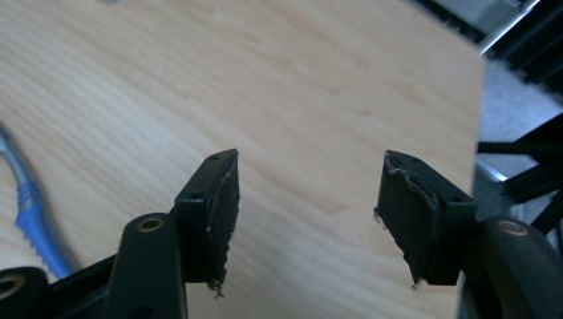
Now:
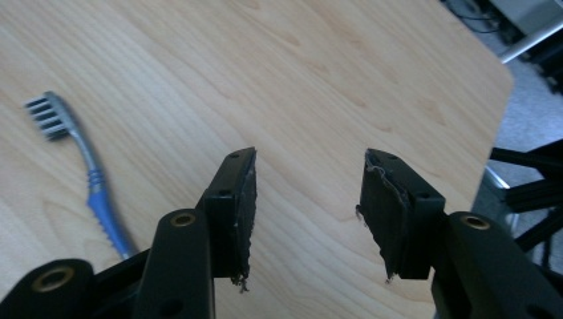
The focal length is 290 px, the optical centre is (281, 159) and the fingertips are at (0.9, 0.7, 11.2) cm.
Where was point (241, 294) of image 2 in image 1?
[215, 300]
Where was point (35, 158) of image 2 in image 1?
out of view
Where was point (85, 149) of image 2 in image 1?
[15, 162]
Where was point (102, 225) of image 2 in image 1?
[34, 246]
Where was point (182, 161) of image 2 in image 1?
[139, 167]
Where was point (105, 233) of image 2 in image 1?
[38, 256]
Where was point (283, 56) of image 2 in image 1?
[244, 53]
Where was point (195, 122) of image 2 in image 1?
[152, 125]
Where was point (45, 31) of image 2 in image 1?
out of view
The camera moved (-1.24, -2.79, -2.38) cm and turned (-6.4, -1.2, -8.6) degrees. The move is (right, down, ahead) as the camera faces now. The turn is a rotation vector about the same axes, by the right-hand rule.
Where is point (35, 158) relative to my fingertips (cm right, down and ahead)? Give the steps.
Match in image 1: out of view, so can't triangulate
Estimated depth ≈ 16.1 cm
Right of the camera ≈ -13.8 cm
Down from the camera ≈ 0.0 cm
Offset = (right, down, depth) - fingertips = (-13.8, 0.0, 16.1) - (0.9, 0.7, 11.2) = (-14.7, -0.7, 4.9) cm
Would closing now pinch that exact spot? no
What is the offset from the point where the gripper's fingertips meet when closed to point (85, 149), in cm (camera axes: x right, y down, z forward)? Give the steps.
Match in image 1: (15, 162)
Lens distortion: small
Corrected for the turn = (15, 162) rotated by (6.4, 1.2, 8.6) degrees = (28, 91)
Disparity in y = 91 - 149 = -58 px
Pixels from centre = 91 - 159 = -68 px
Depth = (focal length × move down - pixels from centre × move ahead) / disparity = (290 × (-2.79) - (-68) × (-2.38)) / (-58) = (-809.1 - 161.84) / (-58) = -970.94 / (-58) = 16.7 cm
Right of the camera = (x - centre x) × depth / focal length = (85 - 281) × 16.7 / 290 = -11.3 cm
Down from the camera = (y - centre y) × depth / focal length = (149 - 159) × 16.7 / 290 = -0.6 cm
Offset = (right, down, depth) - fingertips = (-11.3, -0.6, 16.7) - (0.9, 0.7, 11.2) = (-12.2, -1.3, 5.5) cm
Would closing now pinch that exact spot? no
